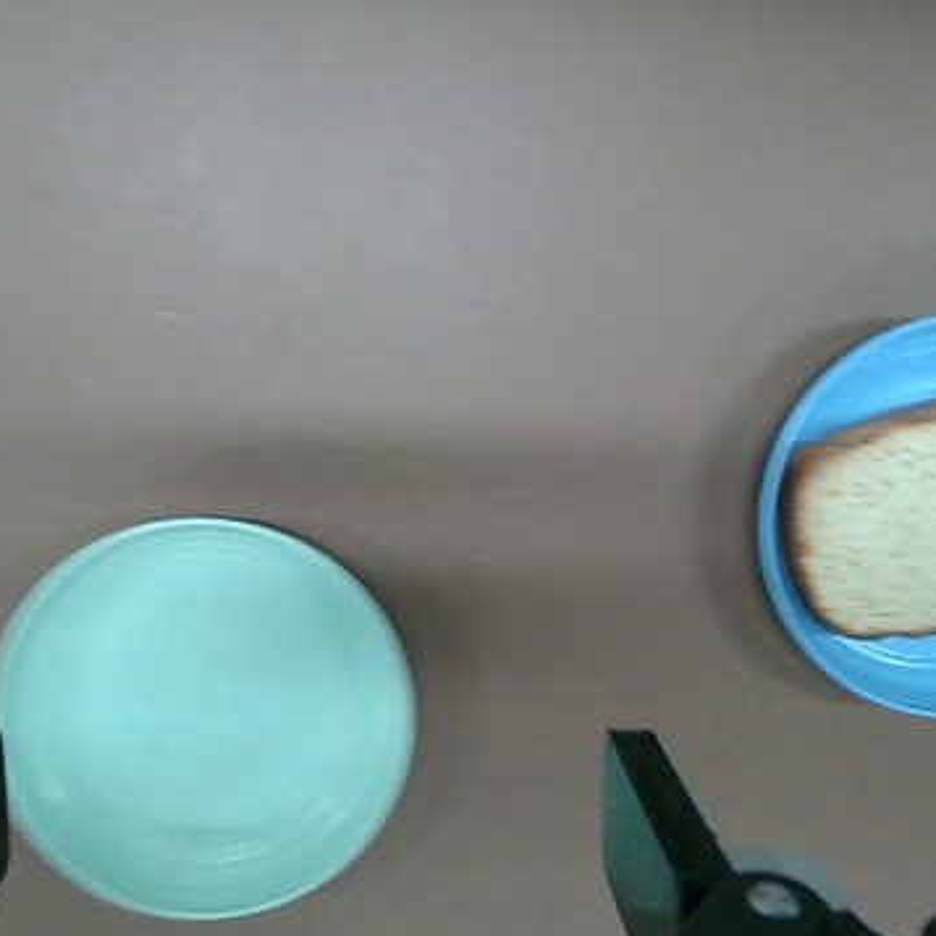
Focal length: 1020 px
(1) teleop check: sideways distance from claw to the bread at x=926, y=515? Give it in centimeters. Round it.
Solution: right 27
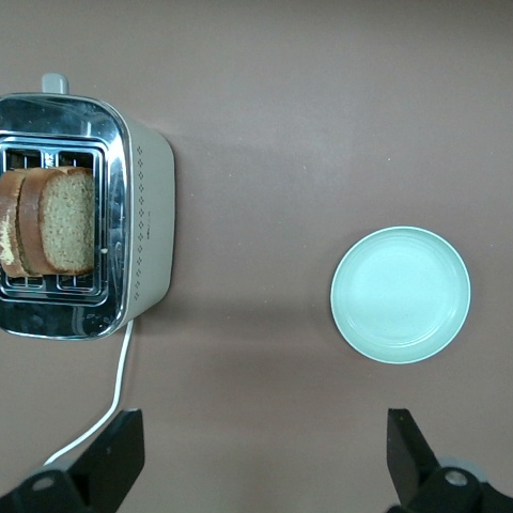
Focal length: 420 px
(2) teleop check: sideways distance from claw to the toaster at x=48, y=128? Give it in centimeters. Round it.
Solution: left 23
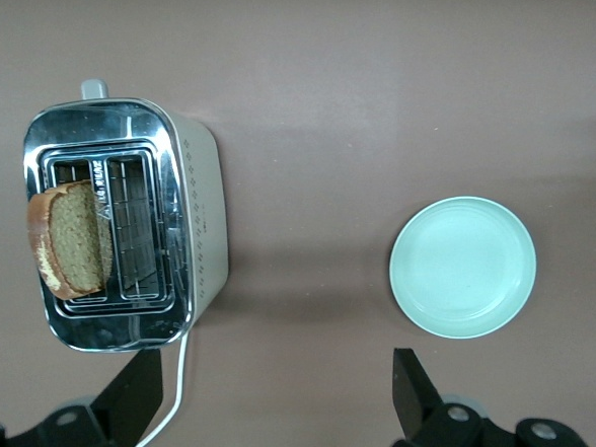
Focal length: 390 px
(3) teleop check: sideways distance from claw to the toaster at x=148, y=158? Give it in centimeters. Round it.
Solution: left 13
